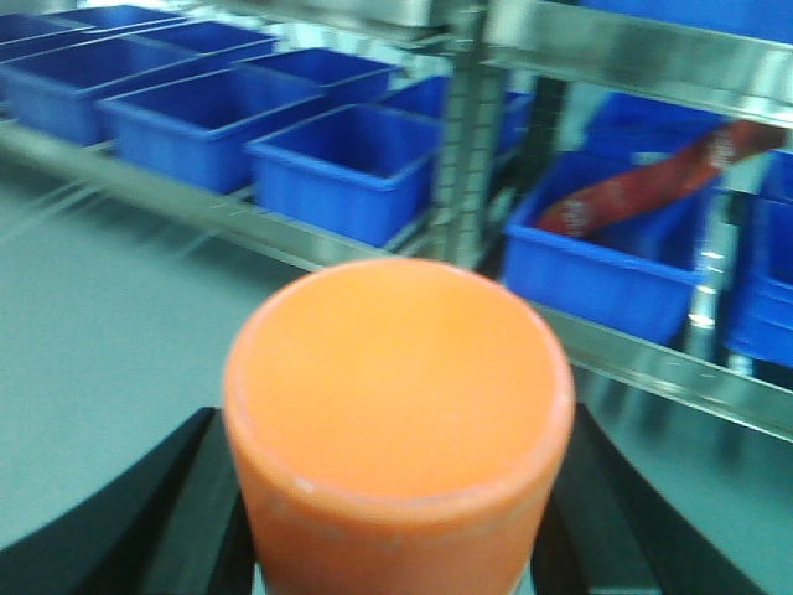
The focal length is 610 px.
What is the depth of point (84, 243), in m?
1.906
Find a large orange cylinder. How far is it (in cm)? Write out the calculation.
Pixel: (397, 410)
Edge pixels: (226, 426), (571, 426)
Apparent span = 571 - 226 = 345 px
Real span ~ 4.8 cm
Distance = focal length * real span / apparent span = 610 * 4.8 / 345 = 8.5 cm
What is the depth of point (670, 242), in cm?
148.8
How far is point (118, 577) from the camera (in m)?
0.073
